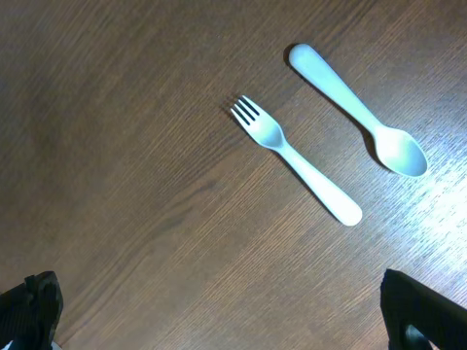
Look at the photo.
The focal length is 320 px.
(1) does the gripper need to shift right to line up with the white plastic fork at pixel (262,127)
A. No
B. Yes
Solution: B. Yes
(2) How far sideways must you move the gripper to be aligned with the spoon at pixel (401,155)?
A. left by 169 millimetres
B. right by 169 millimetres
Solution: B. right by 169 millimetres
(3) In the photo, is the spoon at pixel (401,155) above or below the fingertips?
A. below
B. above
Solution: B. above
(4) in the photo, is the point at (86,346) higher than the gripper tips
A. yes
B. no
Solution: B. no
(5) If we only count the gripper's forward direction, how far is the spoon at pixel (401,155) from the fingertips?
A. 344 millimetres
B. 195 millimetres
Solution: B. 195 millimetres
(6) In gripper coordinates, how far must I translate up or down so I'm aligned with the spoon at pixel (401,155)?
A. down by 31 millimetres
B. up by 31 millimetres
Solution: A. down by 31 millimetres
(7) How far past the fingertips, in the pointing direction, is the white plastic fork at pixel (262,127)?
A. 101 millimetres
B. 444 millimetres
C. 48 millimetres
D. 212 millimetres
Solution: D. 212 millimetres
